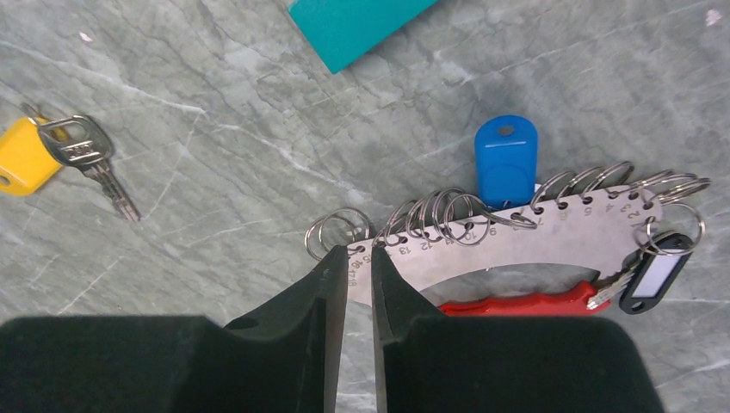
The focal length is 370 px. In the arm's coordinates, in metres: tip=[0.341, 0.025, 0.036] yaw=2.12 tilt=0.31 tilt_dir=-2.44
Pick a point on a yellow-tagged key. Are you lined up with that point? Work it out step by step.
Yellow-tagged key: at (25, 155)
Where the gripper would land: (362, 212)
Gap right in the image ~ -0.145 m
Gap up in the image ~ 0.029 m
Image right, in the arm's axes = (cos(yaw), sin(yaw)) = (cos(2.12), sin(2.12)) = (-0.522, 0.853)
Image up, in the arm's axes = (-sin(yaw), cos(yaw)) = (-0.853, -0.522)
Move = gap right * image right + gap up * image up = -0.145 * (-0.522, 0.853) + 0.029 * (-0.853, -0.522) = (0.051, -0.139) m
Target = tip + move = (0.341, 0.025) + (0.051, -0.139) = (0.392, -0.114) m
Length of the move = sqrt(0.051**2 + (-0.139)**2) = 0.148 m
Lined up (within 0.02 m)? 0.148 >= 0.02, so no
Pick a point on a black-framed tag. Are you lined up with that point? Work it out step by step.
Black-framed tag: at (651, 280)
Where the gripper would land: (362, 212)
Gap right in the image ~ 0.139 m
Gap up in the image ~ -0.031 m
Image right, in the arm's axes = (cos(yaw), sin(yaw)) = (cos(2.12), sin(2.12)) = (-0.522, 0.853)
Image up, in the arm's axes = (-sin(yaw), cos(yaw)) = (-0.853, -0.522)
Move = gap right * image right + gap up * image up = 0.139 * (-0.522, 0.853) + (-0.031) * (-0.853, -0.522) = (-0.046, 0.135) m
Target = tip + move = (0.341, 0.025) + (-0.046, 0.135) = (0.295, 0.160) m
Length of the move = sqrt((-0.046)**2 + 0.135**2) = 0.143 m
Lined up (within 0.02 m)? 0.143 >= 0.02, so no
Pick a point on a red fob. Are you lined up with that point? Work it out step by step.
Red fob: at (516, 303)
Where the gripper would land: (362, 212)
Gap right in the image ~ 0.081 m
Gap up in the image ~ -0.054 m
Image right, in the arm's axes = (cos(yaw), sin(yaw)) = (cos(2.12), sin(2.12)) = (-0.522, 0.853)
Image up, in the arm's axes = (-sin(yaw), cos(yaw)) = (-0.853, -0.522)
Move = gap right * image right + gap up * image up = 0.081 * (-0.522, 0.853) + (-0.054) * (-0.853, -0.522) = (0.004, 0.097) m
Target = tip + move = (0.341, 0.025) + (0.004, 0.097) = (0.345, 0.122) m
Length of the move = sqrt(0.004**2 + 0.097**2) = 0.097 m
Lined up (within 0.02 m)? 0.097 >= 0.02, so no
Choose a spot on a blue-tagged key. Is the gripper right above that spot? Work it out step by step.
Blue-tagged key: at (505, 158)
Where the gripper would land: (362, 212)
Gap right in the image ~ 0.056 m
Gap up in the image ~ 0.035 m
Image right, in the arm's axes = (cos(yaw), sin(yaw)) = (cos(2.12), sin(2.12)) = (-0.522, 0.853)
Image up, in the arm's axes = (-sin(yaw), cos(yaw)) = (-0.853, -0.522)
Move = gap right * image right + gap up * image up = 0.056 * (-0.522, 0.853) + 0.035 * (-0.853, -0.522) = (-0.059, 0.029) m
Target = tip + move = (0.341, 0.025) + (-0.059, 0.029) = (0.282, 0.054) m
Length of the move = sqrt((-0.059)**2 + 0.029**2) = 0.066 m
Lined up (within 0.02 m)? 0.066 >= 0.02, so no
